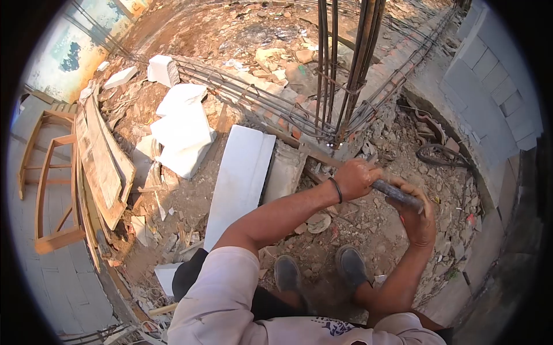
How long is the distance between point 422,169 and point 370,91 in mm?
417

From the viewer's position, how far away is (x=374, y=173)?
1.086 feet

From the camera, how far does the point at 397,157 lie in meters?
0.682

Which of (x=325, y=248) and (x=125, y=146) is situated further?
(x=125, y=146)

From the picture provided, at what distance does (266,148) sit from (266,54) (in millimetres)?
592

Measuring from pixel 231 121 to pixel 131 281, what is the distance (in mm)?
1477

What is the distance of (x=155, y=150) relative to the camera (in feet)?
2.577

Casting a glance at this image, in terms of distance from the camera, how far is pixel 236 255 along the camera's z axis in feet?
0.844

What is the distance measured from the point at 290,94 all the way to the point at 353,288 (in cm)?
76.6

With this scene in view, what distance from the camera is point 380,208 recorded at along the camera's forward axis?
615 millimetres

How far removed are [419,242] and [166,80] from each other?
1324 millimetres

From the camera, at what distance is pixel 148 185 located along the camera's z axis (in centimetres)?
77.5

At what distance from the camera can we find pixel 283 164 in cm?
73.0

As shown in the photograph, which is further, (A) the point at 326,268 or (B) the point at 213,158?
(B) the point at 213,158

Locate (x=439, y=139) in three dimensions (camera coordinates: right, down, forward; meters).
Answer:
(0.770, -0.182, 0.571)

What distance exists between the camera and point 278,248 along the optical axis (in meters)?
0.695

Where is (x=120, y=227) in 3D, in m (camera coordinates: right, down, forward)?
(-1.111, 0.352, 0.818)

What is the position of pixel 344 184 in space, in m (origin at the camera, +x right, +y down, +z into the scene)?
(0.140, 0.016, 0.361)

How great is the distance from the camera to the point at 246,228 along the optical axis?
0.317 metres

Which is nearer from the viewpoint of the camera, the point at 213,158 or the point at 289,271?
the point at 289,271

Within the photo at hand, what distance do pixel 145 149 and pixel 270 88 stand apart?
740 mm
